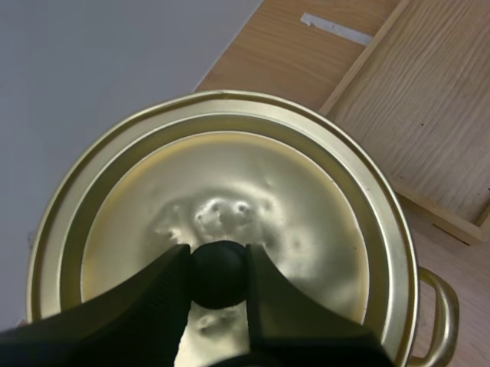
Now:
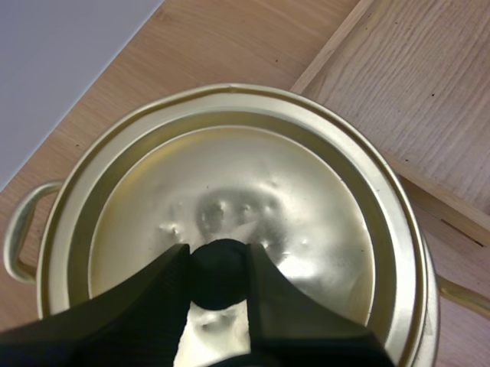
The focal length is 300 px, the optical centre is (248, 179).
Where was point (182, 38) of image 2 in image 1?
hidden
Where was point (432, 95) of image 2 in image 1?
[422, 124]
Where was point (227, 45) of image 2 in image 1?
hidden
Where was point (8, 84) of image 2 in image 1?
hidden
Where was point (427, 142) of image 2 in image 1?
[418, 162]
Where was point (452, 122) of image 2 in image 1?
[438, 145]
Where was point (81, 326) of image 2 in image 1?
on the gripper
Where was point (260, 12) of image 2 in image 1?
[285, 67]
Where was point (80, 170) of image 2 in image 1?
moved
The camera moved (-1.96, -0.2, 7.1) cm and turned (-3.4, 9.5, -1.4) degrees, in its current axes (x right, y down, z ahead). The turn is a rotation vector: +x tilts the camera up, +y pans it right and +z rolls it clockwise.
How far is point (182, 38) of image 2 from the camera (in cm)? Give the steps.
Match in image 1: hidden, so can't triangulate
Depth by eye ≈ 24.6 cm
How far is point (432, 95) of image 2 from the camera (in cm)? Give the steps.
Match in image 1: (422, 124)
Lens distortion: small
Corrected for the turn = (422, 124) rotated by (3.4, -9.5, 1.4) degrees = (364, 114)
Disparity in x = 364 − 432 = -68 px
Pixels from centre = 364 − 248 = 116 px
Depth = (focal length × move right − pixels from centre × move ahead) / disparity = (300 × (-1.96) − 116 × 7.1) / (-68) = (-588 − 823.6) / (-68) = -1411.6 / (-68) = 20.8 cm
